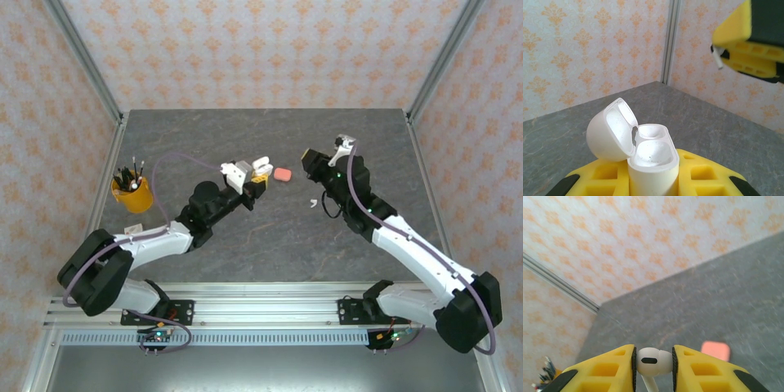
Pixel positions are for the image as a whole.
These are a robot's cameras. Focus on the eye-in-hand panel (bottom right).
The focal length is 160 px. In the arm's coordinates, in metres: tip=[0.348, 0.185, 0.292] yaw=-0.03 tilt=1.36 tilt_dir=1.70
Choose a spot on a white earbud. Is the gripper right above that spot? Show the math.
White earbud: pixel (653, 360)
Going straight down, the gripper lands at: (655, 352)
Error right in the image ≈ 0.002 m
Error up in the image ≈ -0.007 m
Image right, in the arm's axes = (cos(yaw), sin(yaw)) = (cos(-0.03), sin(-0.03)) = (1.000, -0.030)
Image up, in the arm's axes = (-sin(yaw), cos(yaw)) = (0.030, 1.000)
Move = error right × image right + error up × image up = 0.002 × (1.000, -0.030) + (-0.007) × (0.030, 1.000) = (0.002, -0.007) m
New position = tip + move = (0.348, 0.185) + (0.002, -0.007) = (0.350, 0.178) m
Distance to move = √(0.002² + (-0.007)²) = 0.007 m
Lined up (within 0.02 m)? 0.007 < 0.02, so yes
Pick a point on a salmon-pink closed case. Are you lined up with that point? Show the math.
Salmon-pink closed case: pixel (715, 351)
Going straight down, the gripper lands at: (655, 352)
Error right in the image ≈ -0.033 m (measured in the arm's xy plane; from this camera angle, the point appears right of the landing spot)
Error up in the image ≈ 0.123 m
Image right, in the arm's axes = (cos(yaw), sin(yaw)) = (cos(-0.03), sin(-0.03)) = (1.000, -0.030)
Image up, in the arm's axes = (-sin(yaw), cos(yaw)) = (0.030, 1.000)
Move = error right × image right + error up × image up = -0.033 × (1.000, -0.030) + 0.123 × (0.030, 1.000) = (-0.029, 0.124) m
New position = tip + move = (0.348, 0.185) + (-0.029, 0.124) = (0.319, 0.309) m
Distance to move = √((-0.029)² + 0.124²) = 0.127 m
Lined up (within 0.02 m)? 0.127 ≥ 0.02, so no
